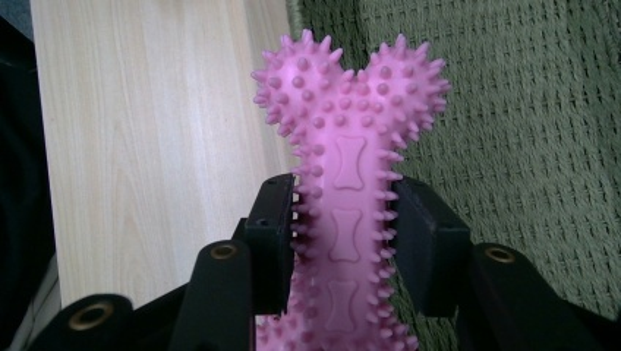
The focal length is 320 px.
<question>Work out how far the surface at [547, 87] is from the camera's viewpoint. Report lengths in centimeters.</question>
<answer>26.2 cm.</answer>
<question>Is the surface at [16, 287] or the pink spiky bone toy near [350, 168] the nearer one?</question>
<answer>The pink spiky bone toy near [350, 168].</answer>
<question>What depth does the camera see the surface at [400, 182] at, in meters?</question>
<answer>0.087 m.</answer>
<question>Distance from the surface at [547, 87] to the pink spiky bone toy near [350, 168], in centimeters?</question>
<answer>27.3 cm.</answer>
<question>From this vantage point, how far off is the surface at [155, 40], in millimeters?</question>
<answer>294 mm.</answer>
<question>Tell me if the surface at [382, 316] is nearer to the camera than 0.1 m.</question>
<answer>Yes.</answer>
